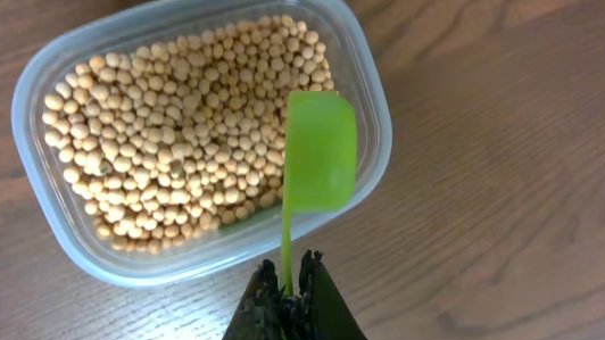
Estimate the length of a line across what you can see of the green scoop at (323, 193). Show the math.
Physical size ≈ 2.1 cm
Endpoints: (284, 192), (351, 194)
Size in pixels = √((351 − 284)² + (194 − 192)²) = 67 px
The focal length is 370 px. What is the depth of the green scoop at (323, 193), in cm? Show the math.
Depth = focal length × physical size ÷ size in pixels = 370 × 2.1 ÷ 67 = 11.6 cm
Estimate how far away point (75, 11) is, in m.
0.21
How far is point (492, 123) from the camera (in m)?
0.28
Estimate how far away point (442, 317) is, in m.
0.27
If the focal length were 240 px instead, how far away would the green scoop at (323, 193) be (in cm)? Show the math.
Depth = focal length × physical size ÷ size in pixels = 240 × 2.1 ÷ 67 = 7.5 cm
